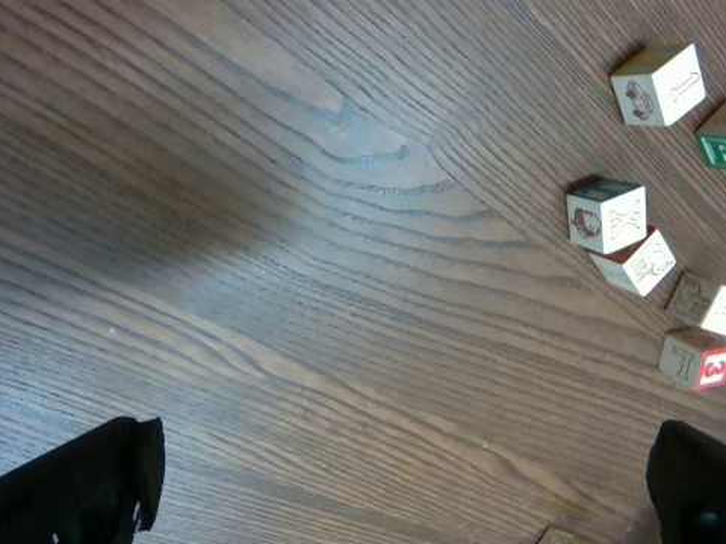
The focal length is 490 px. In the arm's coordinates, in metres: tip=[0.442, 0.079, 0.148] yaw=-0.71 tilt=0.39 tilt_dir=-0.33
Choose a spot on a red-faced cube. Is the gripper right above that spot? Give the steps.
Red-faced cube: at (699, 352)
Where the gripper would land: (270, 250)
Offset right in the image ≈ 0.273 m
Offset up in the image ≈ -0.089 m
Image right, in the arm's axes = (cos(yaw), sin(yaw)) = (cos(-0.71), sin(-0.71)) = (0.758, -0.652)
Image up, in the arm's axes = (-sin(yaw), cos(yaw)) = (0.652, 0.758)
Move = offset right * image right + offset up * image up = 0.273 * (0.758, -0.652) + (-0.089) * (0.652, 0.758) = (0.149, -0.245) m
New position = tip + move = (0.442, 0.079) + (0.149, -0.245) = (0.591, -0.166) m
Length of the move = sqrt(0.149^2 + (-0.245)^2) = 0.287 m
Lined up (within 0.02 m)? 0.287 >= 0.02, so no
